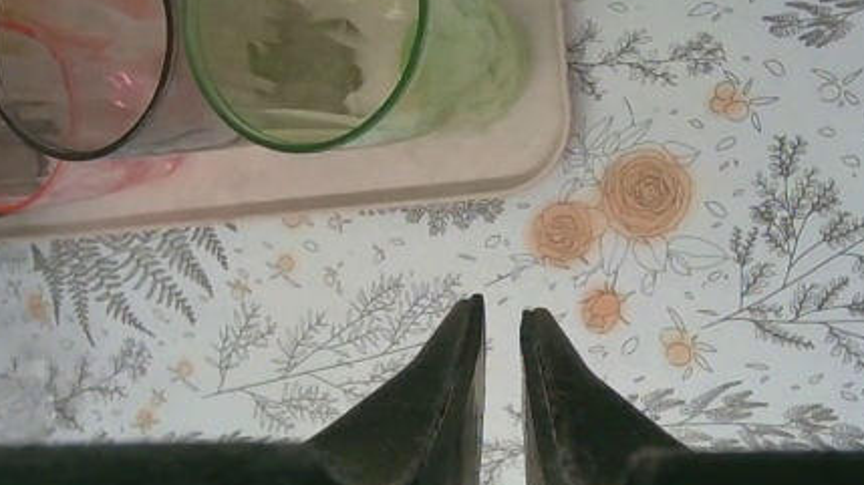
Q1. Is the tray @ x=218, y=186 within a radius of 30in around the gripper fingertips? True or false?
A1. True.

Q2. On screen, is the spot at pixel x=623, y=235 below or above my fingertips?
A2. Above.

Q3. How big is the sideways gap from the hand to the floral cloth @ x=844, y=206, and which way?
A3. Right: 5.4in.

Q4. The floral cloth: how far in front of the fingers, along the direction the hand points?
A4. About 5.2in.

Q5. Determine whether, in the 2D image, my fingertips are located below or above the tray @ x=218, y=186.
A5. Below.

